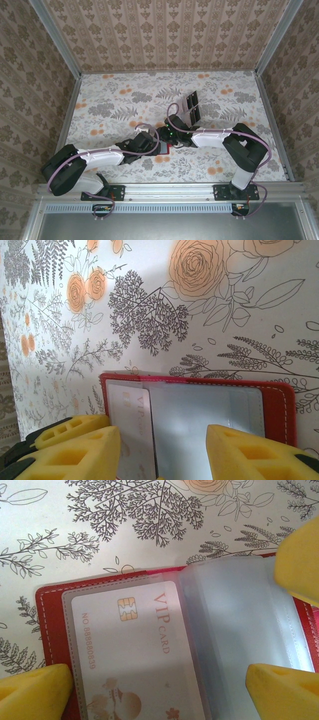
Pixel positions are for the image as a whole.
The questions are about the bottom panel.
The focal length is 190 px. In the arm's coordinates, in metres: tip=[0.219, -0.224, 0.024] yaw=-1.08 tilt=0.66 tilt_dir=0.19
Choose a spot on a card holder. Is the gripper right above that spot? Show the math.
Card holder: at (50, 630)
Where the gripper would land: (162, 669)
Offset right in the image ≈ -0.055 m
Offset up in the image ≈ 0.020 m
Image right, in the arm's axes = (cos(yaw), sin(yaw)) = (cos(-1.08), sin(-1.08)) = (0.471, -0.882)
Image up, in the arm's axes = (-sin(yaw), cos(yaw)) = (0.882, 0.471)
Move = offset right · image right + offset up · image up = -0.055 · (0.471, -0.882) + 0.020 · (0.882, 0.471) = (-0.008, 0.058) m
Goal = tip + move = (0.219, -0.224) + (-0.008, 0.058) = (0.211, -0.166) m
Length of the move = √((-0.008)² + 0.058²) = 0.059 m
Lined up (within 0.02 m)? 0.059 ≥ 0.02, so no
